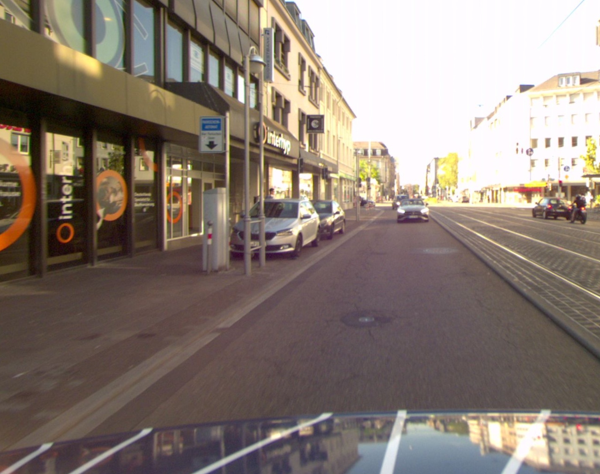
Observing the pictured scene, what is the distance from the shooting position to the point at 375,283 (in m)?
8.10

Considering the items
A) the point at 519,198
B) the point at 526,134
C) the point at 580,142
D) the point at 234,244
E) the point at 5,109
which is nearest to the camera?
the point at 5,109

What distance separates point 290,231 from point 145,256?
3.87 meters

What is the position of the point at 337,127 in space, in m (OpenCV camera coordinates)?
(3.74, -10.14, 38.97)

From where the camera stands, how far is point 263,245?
10.2 metres

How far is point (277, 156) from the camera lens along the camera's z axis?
1693 cm

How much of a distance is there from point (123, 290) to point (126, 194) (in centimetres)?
346

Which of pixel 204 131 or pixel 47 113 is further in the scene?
pixel 204 131

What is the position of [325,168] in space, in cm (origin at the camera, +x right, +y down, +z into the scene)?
(169, -393, 2429)

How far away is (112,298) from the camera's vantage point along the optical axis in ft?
26.1

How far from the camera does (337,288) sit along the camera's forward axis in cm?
795

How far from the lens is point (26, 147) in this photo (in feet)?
28.7

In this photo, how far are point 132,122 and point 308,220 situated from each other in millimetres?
4630

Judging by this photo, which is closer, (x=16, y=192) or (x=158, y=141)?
(x=16, y=192)

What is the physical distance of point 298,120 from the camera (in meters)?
25.5

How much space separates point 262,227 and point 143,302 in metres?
2.73

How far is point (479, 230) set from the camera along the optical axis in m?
17.7

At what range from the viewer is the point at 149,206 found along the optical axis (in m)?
12.5

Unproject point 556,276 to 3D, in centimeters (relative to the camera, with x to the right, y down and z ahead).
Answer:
(488, 80, 726)

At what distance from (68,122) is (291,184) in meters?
16.2

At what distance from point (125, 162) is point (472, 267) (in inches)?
334

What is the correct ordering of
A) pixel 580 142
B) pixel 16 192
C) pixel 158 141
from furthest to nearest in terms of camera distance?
pixel 580 142
pixel 158 141
pixel 16 192

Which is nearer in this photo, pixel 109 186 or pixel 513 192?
pixel 109 186
